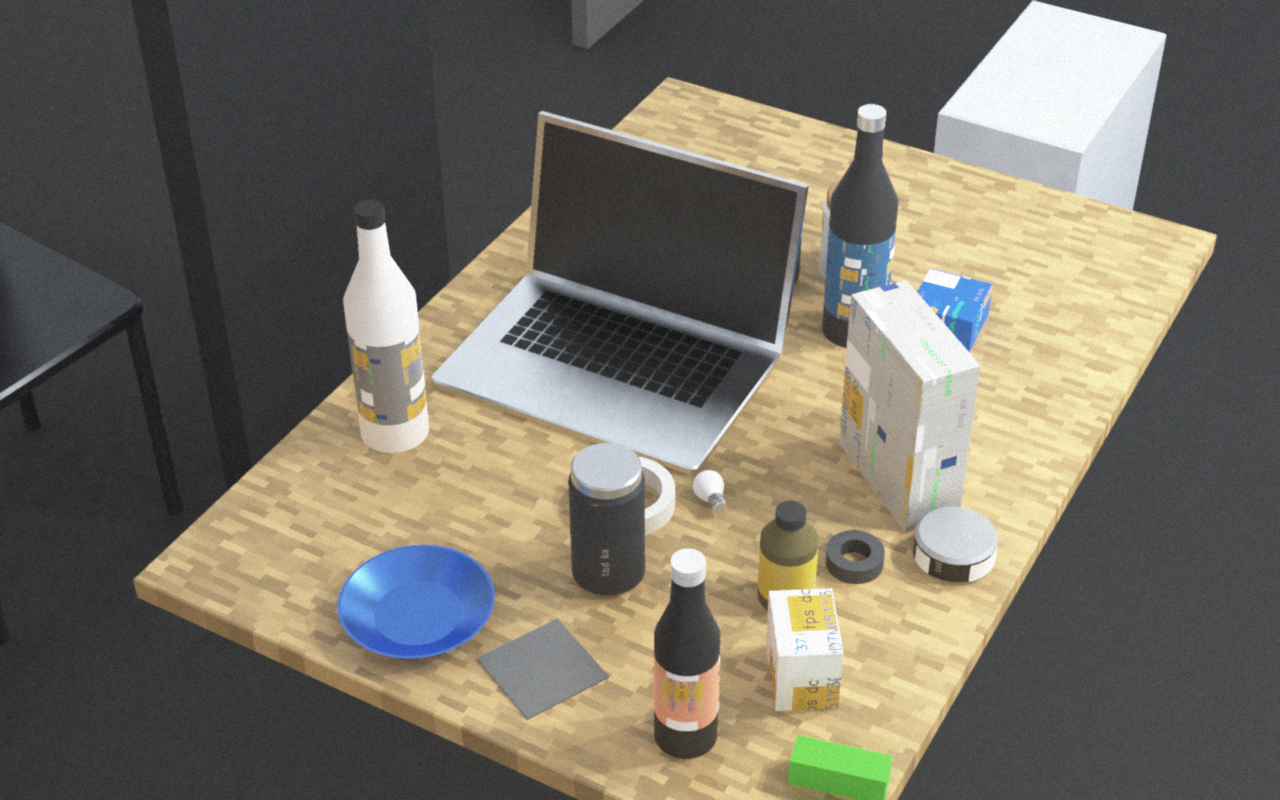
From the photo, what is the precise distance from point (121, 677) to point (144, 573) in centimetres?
119.3

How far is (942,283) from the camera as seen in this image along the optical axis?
7.506 ft

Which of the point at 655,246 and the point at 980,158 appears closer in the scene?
the point at 655,246

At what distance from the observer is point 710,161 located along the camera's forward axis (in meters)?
2.188

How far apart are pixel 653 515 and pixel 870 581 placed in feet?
0.771

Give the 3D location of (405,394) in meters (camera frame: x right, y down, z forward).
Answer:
(-0.253, -0.006, 2.088)

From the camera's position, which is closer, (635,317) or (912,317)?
(912,317)

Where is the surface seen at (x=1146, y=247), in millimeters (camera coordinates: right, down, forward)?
(634, -191, 2420)

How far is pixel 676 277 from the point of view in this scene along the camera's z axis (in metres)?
2.269

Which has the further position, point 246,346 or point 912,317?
point 246,346

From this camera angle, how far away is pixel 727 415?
216.1 centimetres

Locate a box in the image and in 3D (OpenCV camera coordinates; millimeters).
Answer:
[957,303], at (371, -113, 2258)

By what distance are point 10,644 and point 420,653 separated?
5.020 feet

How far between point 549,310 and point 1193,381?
1783 mm

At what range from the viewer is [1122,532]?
131.95 inches

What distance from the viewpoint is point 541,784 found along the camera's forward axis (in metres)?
2.941

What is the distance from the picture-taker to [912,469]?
197.5cm

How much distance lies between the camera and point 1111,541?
3.335m

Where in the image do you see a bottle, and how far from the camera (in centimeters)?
(686, 664), 172.0 centimeters
